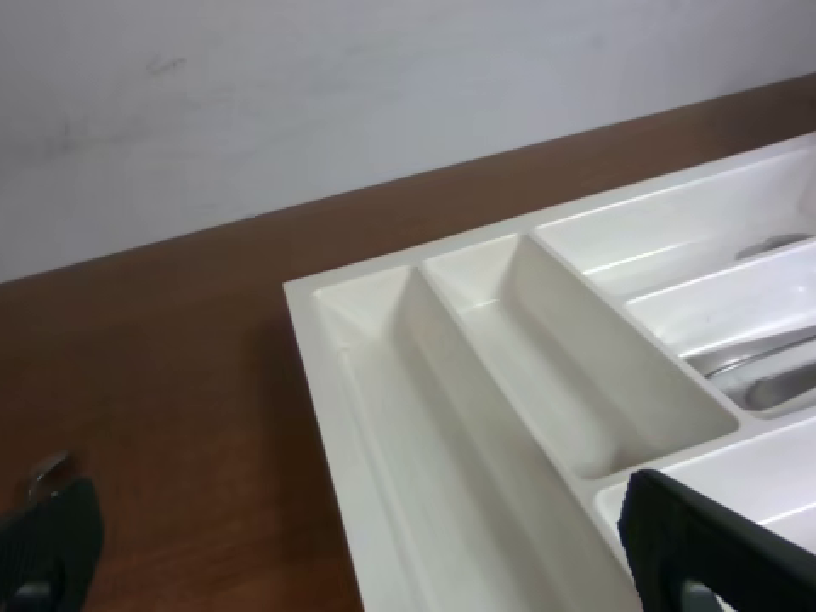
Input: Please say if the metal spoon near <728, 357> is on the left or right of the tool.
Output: right
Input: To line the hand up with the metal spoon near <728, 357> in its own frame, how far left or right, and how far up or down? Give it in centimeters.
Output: Right: 21.1 cm, then down: 9.4 cm.
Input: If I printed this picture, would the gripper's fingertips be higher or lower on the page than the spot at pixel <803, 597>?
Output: Higher.
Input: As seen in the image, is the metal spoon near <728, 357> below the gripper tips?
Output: No.
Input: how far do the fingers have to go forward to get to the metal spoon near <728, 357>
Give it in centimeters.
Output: Roughly 20.2 cm.
